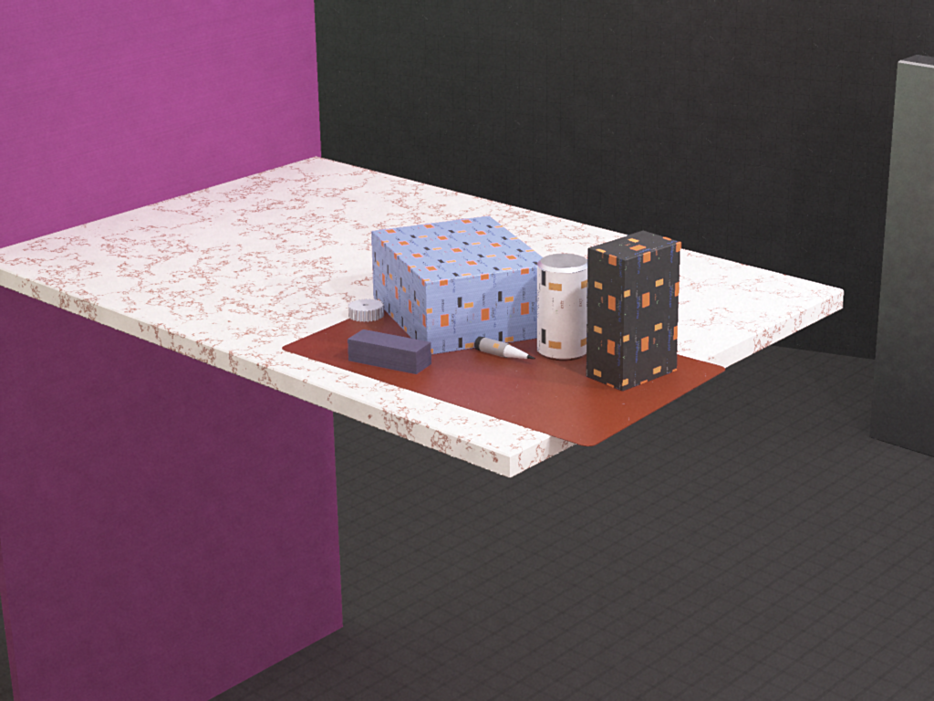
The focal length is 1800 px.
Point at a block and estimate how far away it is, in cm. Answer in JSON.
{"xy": [389, 351], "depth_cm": 222.4}
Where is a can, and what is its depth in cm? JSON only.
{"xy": [562, 306], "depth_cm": 221.8}
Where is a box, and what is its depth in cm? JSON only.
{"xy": [632, 309], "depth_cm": 212.8}
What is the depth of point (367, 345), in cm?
223.8
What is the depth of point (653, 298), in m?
2.147
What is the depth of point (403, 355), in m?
2.216
